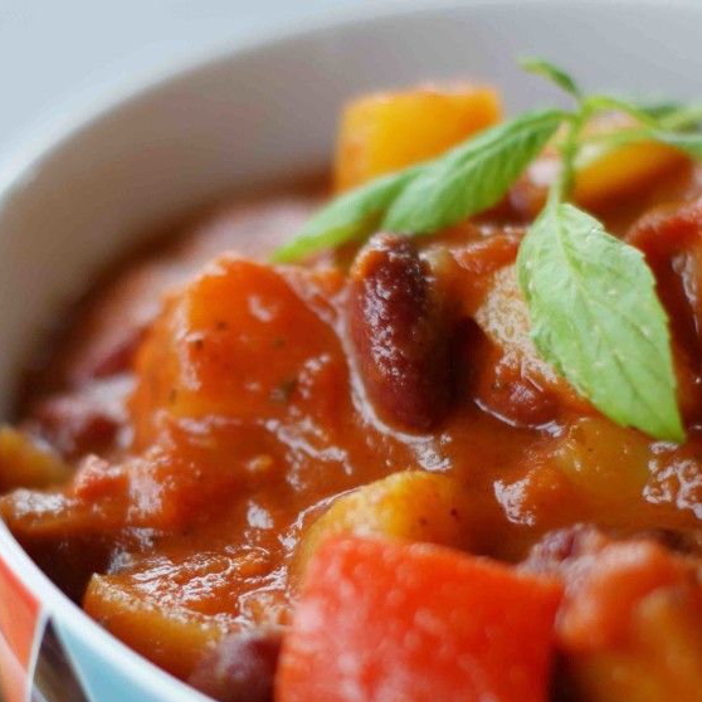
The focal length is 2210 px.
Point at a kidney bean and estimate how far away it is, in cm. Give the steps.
Location: (400, 335)
Edge pixels: (380, 234), (419, 429)
Size in the image = sqrt((419 - 380)^2 + (429 - 234)^2) = 199 px
Real size: about 1.7 cm
Distance from the camera = focal length * real size / size in the image = 2210 * 1.7 / 199 = 18.9 cm
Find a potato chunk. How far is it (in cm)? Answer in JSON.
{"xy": [653, 681], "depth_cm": 16.2}
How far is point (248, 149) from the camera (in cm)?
25.0
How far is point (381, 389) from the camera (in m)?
0.190
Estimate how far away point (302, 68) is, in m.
0.249
